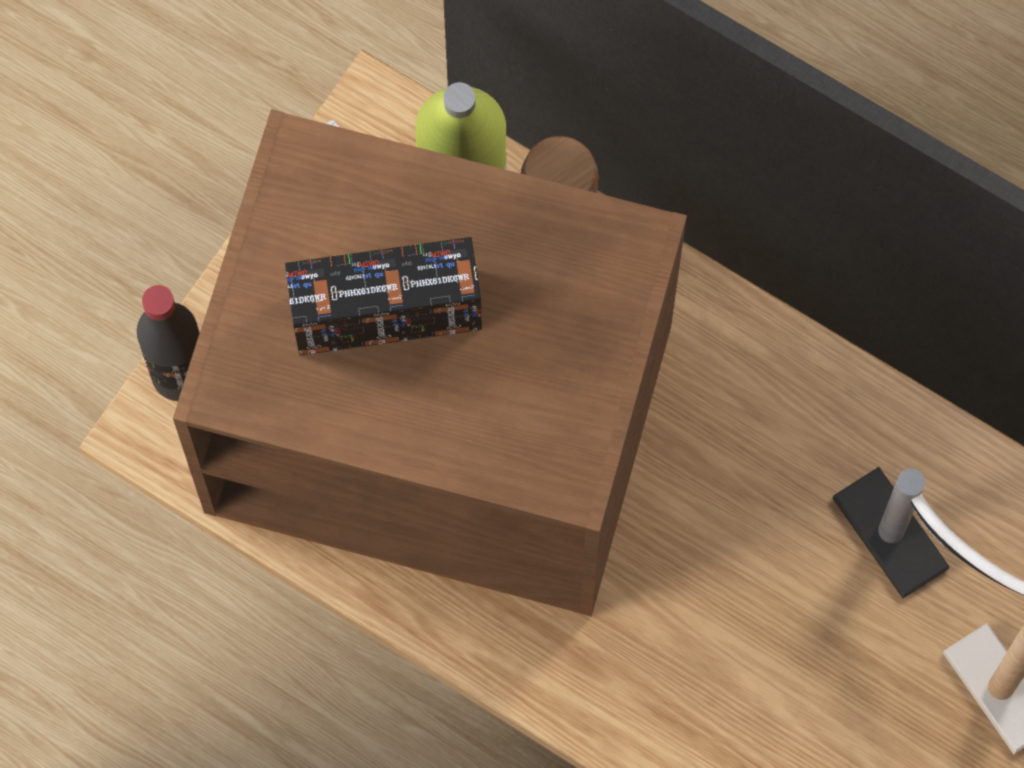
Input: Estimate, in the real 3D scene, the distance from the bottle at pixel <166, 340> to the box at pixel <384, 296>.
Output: The distance is about 0.3 m.
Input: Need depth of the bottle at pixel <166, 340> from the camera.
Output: That's 3.3 m.
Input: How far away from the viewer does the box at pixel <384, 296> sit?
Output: It's about 3.1 m away.
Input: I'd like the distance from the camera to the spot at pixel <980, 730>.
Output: The depth is 3.4 m.
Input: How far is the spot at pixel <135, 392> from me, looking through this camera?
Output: It's 3.5 m away.
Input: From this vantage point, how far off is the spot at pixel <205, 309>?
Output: About 3.5 m from the camera.
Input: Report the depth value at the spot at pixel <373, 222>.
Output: Its depth is about 3.2 m.
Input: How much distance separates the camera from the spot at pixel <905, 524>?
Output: Somewhere near 3.3 m.
